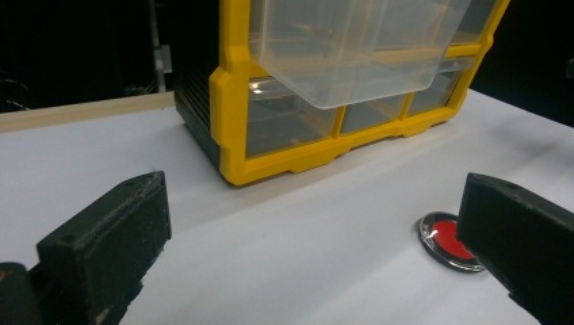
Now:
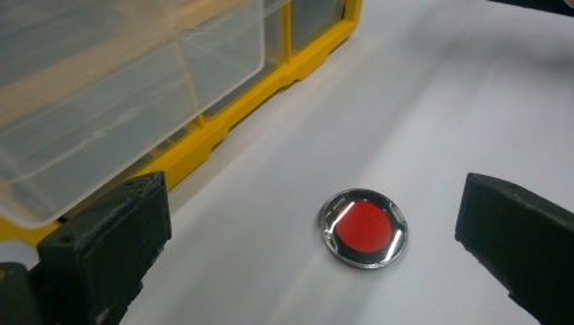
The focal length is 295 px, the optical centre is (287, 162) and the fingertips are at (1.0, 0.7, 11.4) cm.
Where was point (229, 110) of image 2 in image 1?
[356, 134]
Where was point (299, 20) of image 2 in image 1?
[418, 98]
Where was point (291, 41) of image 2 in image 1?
[409, 107]
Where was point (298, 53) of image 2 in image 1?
[410, 116]
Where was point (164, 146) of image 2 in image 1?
[304, 141]
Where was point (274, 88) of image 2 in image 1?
[387, 133]
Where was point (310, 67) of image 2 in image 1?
[415, 130]
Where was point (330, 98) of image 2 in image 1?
[429, 155]
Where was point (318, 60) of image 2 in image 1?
[422, 127]
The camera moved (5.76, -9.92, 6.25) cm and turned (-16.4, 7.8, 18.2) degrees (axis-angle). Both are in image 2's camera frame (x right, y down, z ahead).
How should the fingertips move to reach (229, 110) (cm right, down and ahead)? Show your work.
Match in image 1: (356, 134)
Lens distortion: small
With the camera's turn undone = (356, 134) rotated by (16.4, -7.8, -18.2) degrees = (292, 31)
Parallax in y = 31 - 110 = -79 px
Pixels from centre = 31 - 162 = -131 px
Depth = (focal length · move down - pixels from centre · move ahead) / parallax = (295 · (-9.92) - (-131) · 6.25) / (-79) = (-2926.4 - (-818.75)) / (-79) = -2107.65 / (-79) = 26.7 cm
Right of the camera = (x - centre x) · depth / focal length = (229 - 287) · 26.7 / 295 = -5.2 cm
Down from the camera = (y - centre y) · depth / focal length = (110 - 162) · 26.7 / 295 = -4.7 cm
From the fingertips = (right, down, depth) - fingertips = (-5.2, -4.7, 26.7) - (1.0, 0.7, 11.4) = (-6.2, -5.4, 15.3) cm
Between the fingers? no
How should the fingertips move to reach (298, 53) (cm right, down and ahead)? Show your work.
Match in image 1: (410, 116)
Lens distortion: small
With the camera's turn undone = (410, 116) rotated by (16.4, -7.8, -18.2) degrees = (341, -5)
Parallax in y = -5 - 53 = -58 px
Pixels from centre = -5 - 162 = -167 px
Depth = (focal length · move down - pixels from centre · move ahead) / parallax = (295 · (-9.92) - (-167) · 6.25) / (-58) = (-2926.4 - (-1043.75)) / (-58) = -1882.65 / (-58) = 32.5 cm
Right of the camera = (x - centre x) · depth / focal length = (298 - 287) · 32.5 / 295 = 1.2 cm
Down from the camera = (y - centre y) · depth / focal length = (53 - 162) · 32.5 / 295 = -12.0 cm
From the fingertips = (right, down, depth) - fingertips = (1.2, -12.0, 32.5) - (1.0, 0.7, 11.4) = (0.2, -12.7, 21.1) cm
Between the fingers? no
